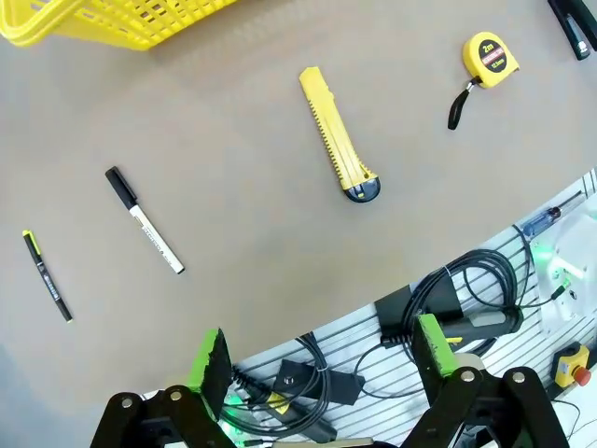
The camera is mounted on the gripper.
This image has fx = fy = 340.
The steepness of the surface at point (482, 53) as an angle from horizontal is 2 deg.
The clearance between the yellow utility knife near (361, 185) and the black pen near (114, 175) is 0.185 meters.
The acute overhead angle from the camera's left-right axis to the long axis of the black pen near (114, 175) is 56 deg.
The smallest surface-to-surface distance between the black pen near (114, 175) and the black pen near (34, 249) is 0.149 meters.
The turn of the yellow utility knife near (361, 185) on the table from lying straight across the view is 62 deg.
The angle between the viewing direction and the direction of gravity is 11 deg.
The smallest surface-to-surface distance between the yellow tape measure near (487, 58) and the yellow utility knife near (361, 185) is 0.097 meters.
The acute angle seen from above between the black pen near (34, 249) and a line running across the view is 68 deg.
